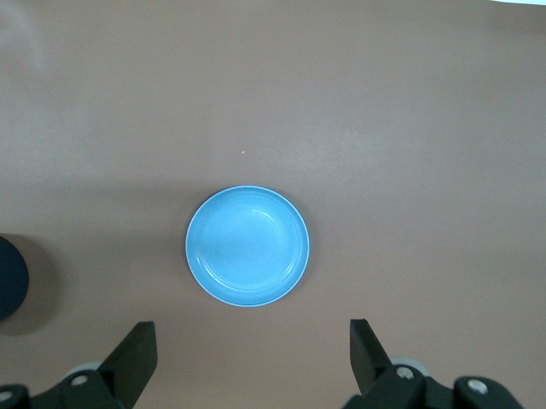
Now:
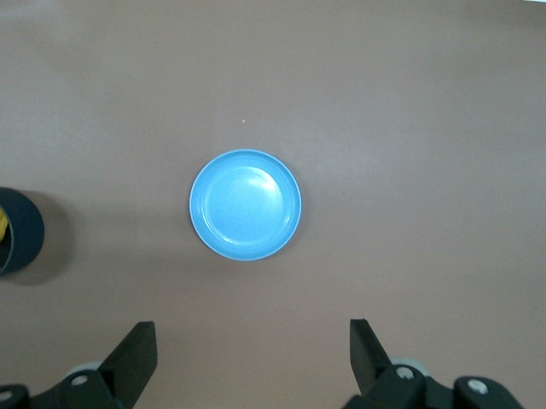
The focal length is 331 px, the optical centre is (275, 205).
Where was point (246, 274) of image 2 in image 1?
[249, 319]
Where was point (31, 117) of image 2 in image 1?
[8, 153]
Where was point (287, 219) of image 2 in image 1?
[293, 260]
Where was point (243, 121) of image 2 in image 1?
[242, 153]
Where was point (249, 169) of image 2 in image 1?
[249, 206]
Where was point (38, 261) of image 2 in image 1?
[24, 308]
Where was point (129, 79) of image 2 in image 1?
[114, 109]
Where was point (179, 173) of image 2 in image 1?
[173, 211]
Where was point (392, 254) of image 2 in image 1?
[409, 294]
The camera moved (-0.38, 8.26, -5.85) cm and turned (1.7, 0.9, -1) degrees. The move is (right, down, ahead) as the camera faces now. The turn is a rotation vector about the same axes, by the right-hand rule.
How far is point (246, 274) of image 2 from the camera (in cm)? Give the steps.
Same point in image 1: (249, 319)
Lens distortion: small
With the camera's turn undone = (249, 319) rotated by (-1.7, -0.9, 1) degrees = (241, 330)
Shift in y = 330 - 274 = 56 px
Pixels from centre = 330 - 205 = 125 px
Depth = (focal length * move down - pixels from centre * move ahead) / shift = (331 * 8.26 - 125 * (-5.85)) / 56 = (2734.06 - (-731.25)) / 56 = 3465.31 / 56 = 61.9 cm
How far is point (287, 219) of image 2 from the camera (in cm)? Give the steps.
Same point in image 1: (293, 260)
Lens distortion: small
With the camera's turn undone = (293, 260) rotated by (-1.7, -0.9, 1) degrees = (287, 270)
Shift in y = 270 - 219 = 51 px
Pixels from centre = 270 - 205 = 65 px
Depth = (focal length * move down - pixels from centre * move ahead) / shift = (331 * 8.26 - 65 * (-5.85)) / 51 = (2734.06 - (-380.25)) / 51 = 3114.31 / 51 = 61.1 cm
